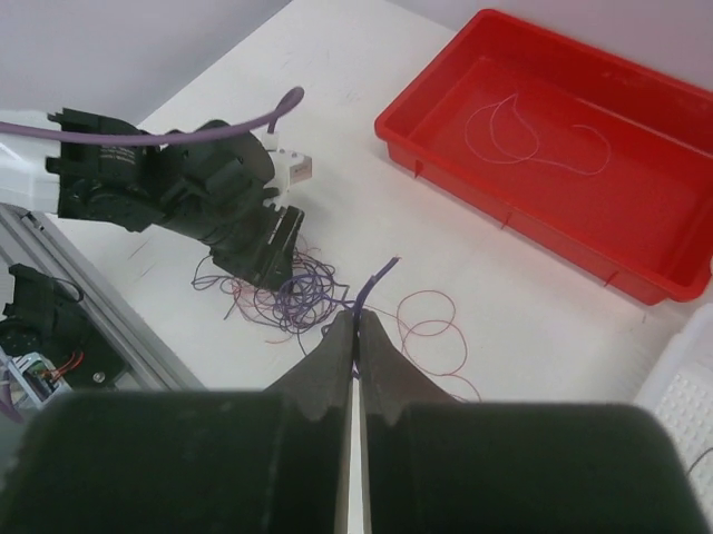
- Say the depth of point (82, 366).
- 56.7 centimeters
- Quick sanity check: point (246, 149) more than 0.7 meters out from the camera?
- no
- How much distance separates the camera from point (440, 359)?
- 53.0 centimeters
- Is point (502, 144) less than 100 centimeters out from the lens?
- yes
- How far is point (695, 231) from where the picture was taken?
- 54.7 centimeters
